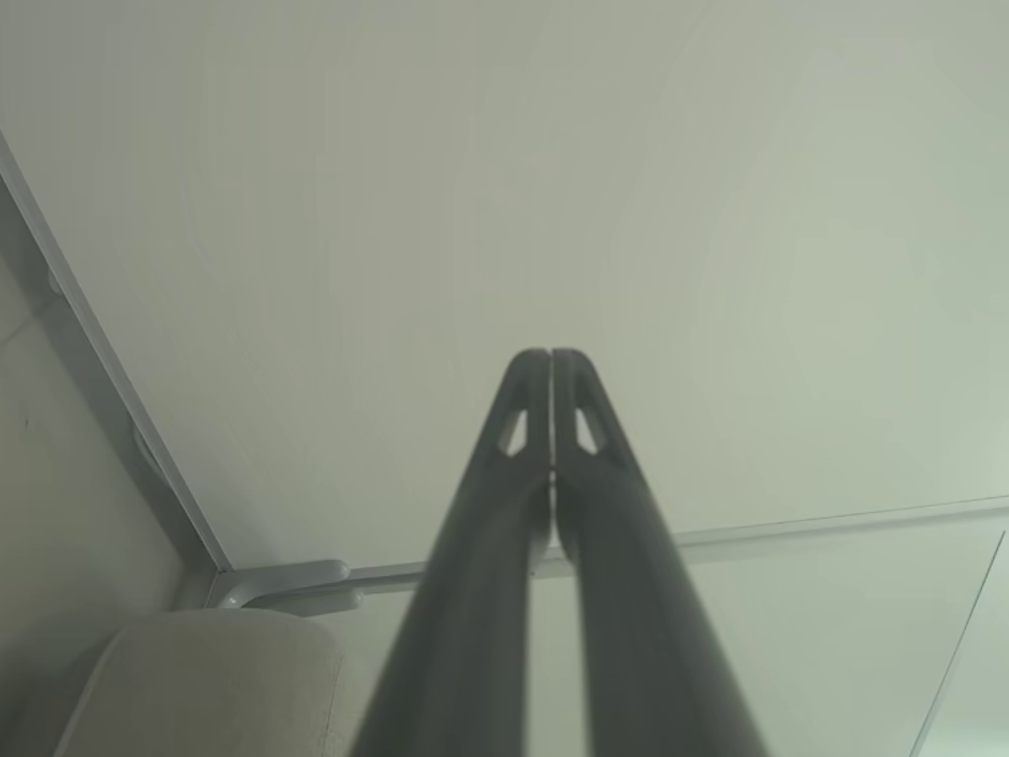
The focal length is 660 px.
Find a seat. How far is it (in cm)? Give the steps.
Location: (212, 689)
Endpoints: (82, 691), (338, 691)
Apparent size = 338 - 82 = 256 px
Real size ~ 22.5 cm
Depth = focal length * real size / apparent size = 660 * 22.5 / 256 = 58.0 cm
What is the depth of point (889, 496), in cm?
92.7
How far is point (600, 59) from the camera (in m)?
0.590
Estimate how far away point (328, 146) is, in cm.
61.5
